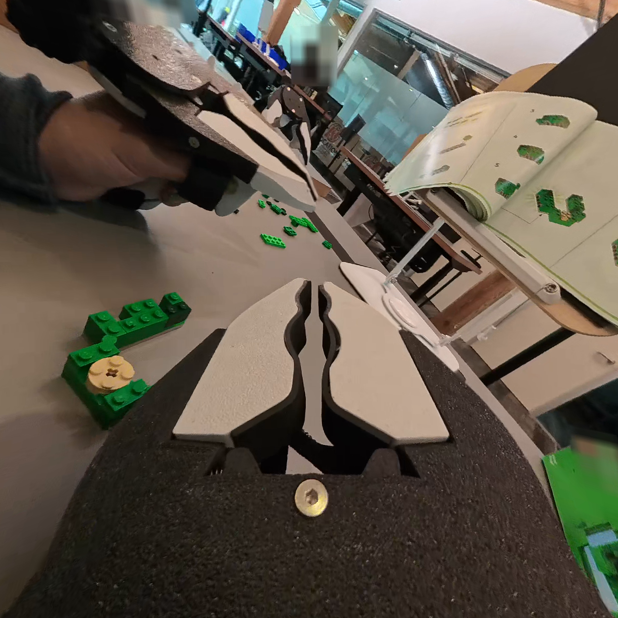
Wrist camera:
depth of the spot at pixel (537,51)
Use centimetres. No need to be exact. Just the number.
300
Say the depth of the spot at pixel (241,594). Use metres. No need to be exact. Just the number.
0.04
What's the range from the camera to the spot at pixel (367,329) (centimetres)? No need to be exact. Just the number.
9
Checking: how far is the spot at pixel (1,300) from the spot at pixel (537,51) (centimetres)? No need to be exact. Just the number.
486
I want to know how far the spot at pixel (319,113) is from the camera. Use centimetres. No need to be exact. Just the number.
297
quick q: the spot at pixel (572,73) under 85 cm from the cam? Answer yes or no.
Yes.
